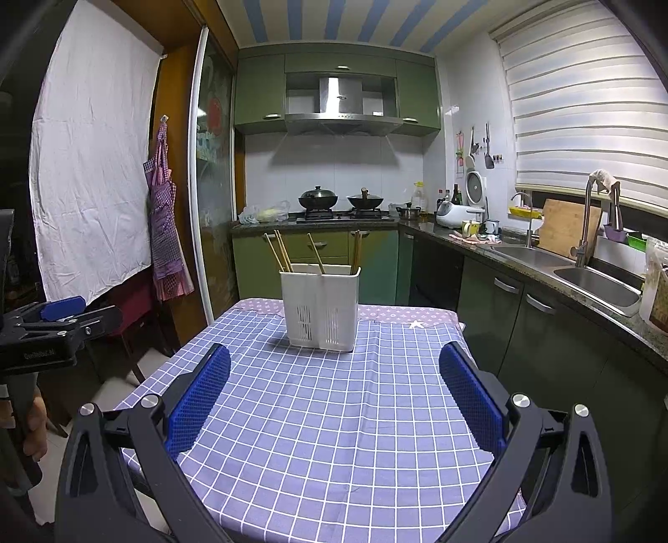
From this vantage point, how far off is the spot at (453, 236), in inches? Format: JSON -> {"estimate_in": 49.2}
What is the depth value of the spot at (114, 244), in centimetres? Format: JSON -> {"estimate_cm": 87.1}
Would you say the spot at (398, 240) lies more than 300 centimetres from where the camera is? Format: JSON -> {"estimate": false}
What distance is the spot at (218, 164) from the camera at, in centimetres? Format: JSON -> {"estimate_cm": 157.7}
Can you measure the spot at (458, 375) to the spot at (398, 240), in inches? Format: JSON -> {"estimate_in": 76.1}
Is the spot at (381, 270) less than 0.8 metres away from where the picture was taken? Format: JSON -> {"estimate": false}
